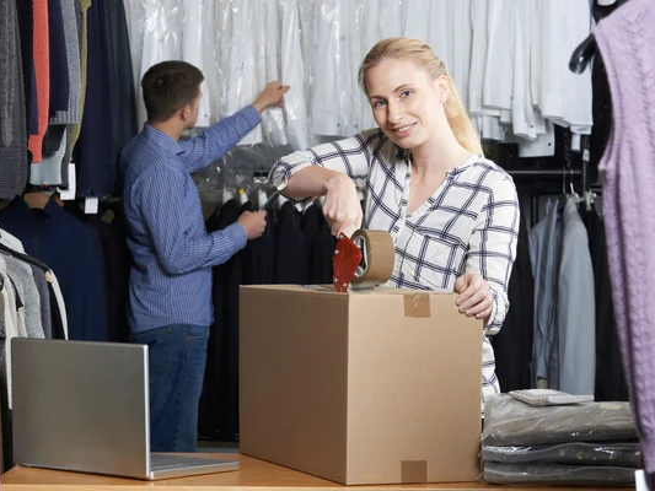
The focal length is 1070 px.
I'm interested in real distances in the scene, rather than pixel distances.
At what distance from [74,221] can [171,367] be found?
0.75 m

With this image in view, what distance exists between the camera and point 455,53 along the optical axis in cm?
412

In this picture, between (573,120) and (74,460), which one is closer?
(74,460)

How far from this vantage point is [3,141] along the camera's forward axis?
2.35 m

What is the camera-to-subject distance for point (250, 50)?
419 cm

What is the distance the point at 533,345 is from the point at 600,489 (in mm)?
2564

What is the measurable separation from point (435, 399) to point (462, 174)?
664mm

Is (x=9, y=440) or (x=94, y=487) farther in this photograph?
(x=9, y=440)

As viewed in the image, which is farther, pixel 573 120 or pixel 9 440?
pixel 573 120

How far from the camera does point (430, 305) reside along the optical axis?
169 centimetres

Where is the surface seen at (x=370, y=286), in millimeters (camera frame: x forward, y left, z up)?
(1766, -71, -68)

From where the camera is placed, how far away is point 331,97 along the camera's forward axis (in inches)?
164

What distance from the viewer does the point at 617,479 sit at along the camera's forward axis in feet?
5.31

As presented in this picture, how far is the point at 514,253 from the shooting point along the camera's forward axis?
2171 mm

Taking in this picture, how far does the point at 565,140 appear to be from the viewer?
428cm

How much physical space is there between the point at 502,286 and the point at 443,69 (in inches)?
20.0

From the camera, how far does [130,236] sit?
3.98m

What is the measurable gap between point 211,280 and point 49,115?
3.44 ft

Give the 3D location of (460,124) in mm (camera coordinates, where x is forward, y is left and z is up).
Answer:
(2334, -291, 265)

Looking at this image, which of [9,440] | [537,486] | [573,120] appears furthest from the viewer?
[573,120]

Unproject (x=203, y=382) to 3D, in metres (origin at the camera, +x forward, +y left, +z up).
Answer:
(4.21, 0.49, -0.54)

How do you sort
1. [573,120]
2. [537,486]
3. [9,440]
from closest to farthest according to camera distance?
[537,486] → [9,440] → [573,120]

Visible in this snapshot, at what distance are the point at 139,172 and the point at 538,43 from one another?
159 cm
